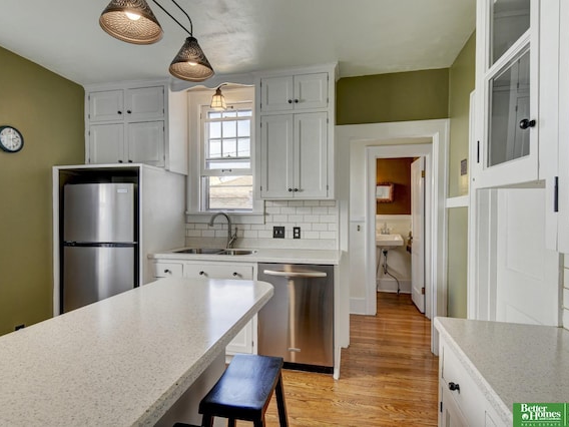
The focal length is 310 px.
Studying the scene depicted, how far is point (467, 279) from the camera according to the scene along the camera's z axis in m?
2.25

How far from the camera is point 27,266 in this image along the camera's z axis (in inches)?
107

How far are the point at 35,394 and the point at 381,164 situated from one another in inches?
204

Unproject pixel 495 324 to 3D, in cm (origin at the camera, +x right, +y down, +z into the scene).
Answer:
(85, 44, 125)

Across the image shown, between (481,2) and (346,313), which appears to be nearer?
(481,2)

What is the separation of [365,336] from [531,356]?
247 cm

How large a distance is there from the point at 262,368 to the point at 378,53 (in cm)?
252

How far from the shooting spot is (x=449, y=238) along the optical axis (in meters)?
2.74

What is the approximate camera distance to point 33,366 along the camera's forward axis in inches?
30.0

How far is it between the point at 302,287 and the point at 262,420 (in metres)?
1.43

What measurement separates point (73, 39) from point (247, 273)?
7.44 feet

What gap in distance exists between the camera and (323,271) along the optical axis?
2.46m

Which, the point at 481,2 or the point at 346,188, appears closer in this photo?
the point at 481,2

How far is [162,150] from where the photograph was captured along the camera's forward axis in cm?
306

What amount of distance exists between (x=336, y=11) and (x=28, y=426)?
2410 millimetres

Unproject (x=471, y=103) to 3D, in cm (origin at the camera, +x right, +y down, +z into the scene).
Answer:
(134, -79, 223)

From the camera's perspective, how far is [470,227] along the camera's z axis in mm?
2119

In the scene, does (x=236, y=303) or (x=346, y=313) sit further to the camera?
(x=346, y=313)

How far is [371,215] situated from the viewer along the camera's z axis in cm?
392

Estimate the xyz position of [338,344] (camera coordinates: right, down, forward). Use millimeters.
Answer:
(436, 1063, 2519)

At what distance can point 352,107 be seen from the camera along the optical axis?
3060 mm

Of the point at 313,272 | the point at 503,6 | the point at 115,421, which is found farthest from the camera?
the point at 313,272

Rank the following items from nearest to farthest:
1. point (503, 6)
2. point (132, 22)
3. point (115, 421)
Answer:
point (115, 421), point (503, 6), point (132, 22)
